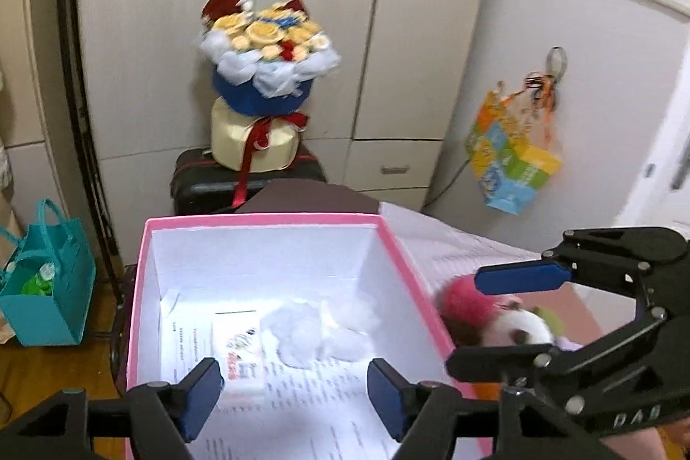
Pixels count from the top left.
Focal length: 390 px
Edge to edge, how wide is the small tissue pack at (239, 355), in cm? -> around 4.0 cm
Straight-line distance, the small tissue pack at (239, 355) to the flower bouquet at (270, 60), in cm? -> around 51.5 cm
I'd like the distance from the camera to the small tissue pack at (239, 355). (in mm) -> around 319 mm
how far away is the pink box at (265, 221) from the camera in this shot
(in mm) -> around 321 mm
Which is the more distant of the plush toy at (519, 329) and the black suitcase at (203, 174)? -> the black suitcase
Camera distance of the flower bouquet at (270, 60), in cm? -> around 59.2 cm
